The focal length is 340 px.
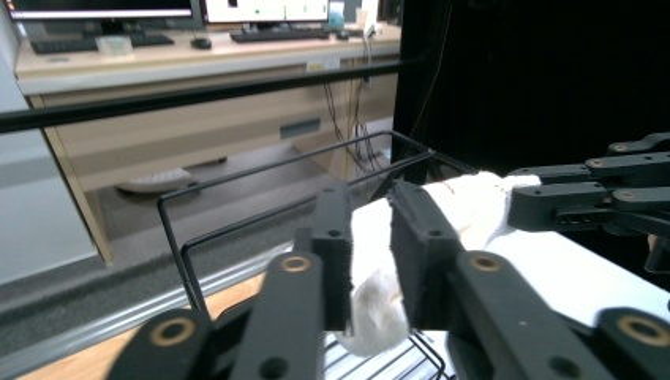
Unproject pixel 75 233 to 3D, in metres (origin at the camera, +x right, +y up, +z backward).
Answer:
(-0.920, -0.153, -1.201)

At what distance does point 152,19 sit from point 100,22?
0.20m

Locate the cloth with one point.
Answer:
[466, 206]

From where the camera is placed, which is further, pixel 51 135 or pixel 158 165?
pixel 158 165

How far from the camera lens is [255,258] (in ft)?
4.58

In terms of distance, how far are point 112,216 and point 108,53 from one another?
79.0 centimetres

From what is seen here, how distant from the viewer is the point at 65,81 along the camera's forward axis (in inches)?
38.85

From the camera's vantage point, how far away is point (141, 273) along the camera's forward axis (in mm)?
1305

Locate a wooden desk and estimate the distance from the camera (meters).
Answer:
[199,125], 1.321 meters

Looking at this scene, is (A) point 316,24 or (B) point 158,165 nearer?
(B) point 158,165

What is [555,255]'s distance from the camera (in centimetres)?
56.6

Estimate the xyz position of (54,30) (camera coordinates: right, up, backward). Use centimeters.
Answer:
(-106.7, 60.5, -129.3)

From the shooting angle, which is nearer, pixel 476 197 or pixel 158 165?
pixel 476 197

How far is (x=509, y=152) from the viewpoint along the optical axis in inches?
55.85

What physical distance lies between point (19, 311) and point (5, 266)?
0.16 meters

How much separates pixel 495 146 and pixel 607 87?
1.484 ft

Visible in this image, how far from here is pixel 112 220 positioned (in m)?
1.55

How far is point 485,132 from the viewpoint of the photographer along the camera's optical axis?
149.8cm

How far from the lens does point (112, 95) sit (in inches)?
42.37
